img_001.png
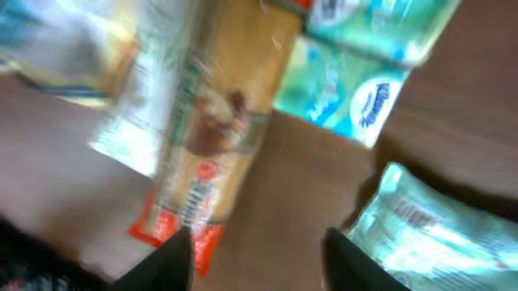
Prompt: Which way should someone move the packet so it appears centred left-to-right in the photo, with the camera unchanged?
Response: left

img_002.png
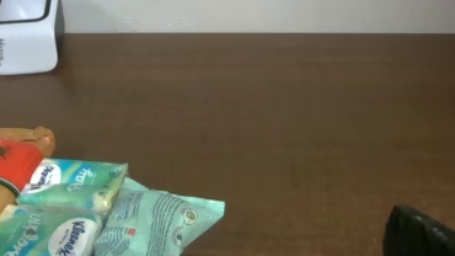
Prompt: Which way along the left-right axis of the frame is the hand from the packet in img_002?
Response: right

